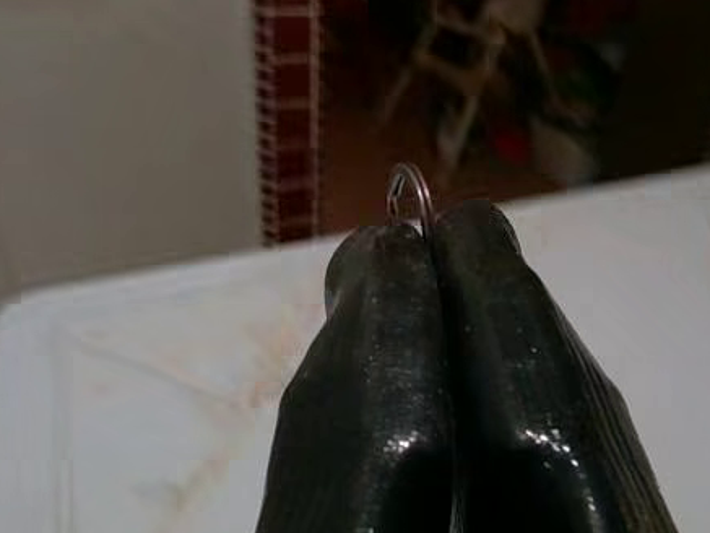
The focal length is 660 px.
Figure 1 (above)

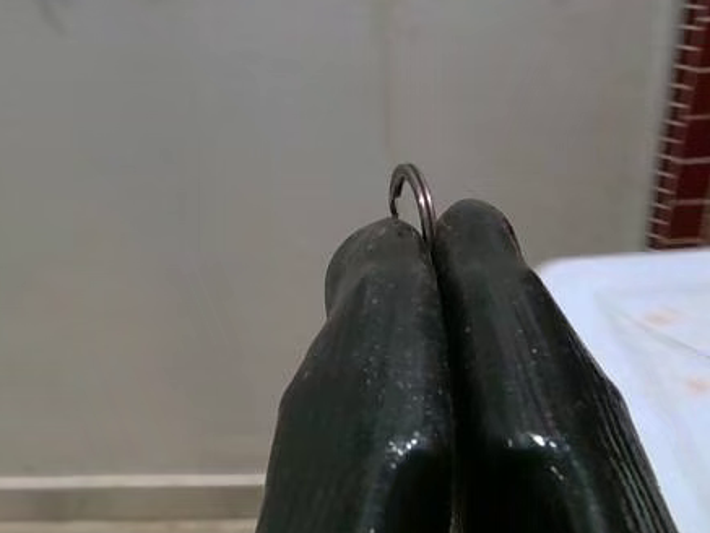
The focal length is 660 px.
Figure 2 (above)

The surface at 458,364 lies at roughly 0.066 m from the camera.
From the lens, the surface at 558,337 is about 0.066 m away.
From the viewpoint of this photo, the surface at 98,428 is 0.971 m away.
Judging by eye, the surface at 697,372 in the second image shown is 0.255 m from the camera.
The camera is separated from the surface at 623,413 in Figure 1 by 0.063 m.
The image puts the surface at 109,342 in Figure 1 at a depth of 0.322 m.
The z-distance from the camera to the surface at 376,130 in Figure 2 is 0.706 m.
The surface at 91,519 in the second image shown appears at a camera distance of 1.058 m.
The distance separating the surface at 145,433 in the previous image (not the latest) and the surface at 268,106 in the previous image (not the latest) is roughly 0.505 m.
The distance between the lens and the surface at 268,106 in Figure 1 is 0.715 m.
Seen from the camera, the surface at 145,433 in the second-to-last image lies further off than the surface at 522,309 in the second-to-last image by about 0.204 m.
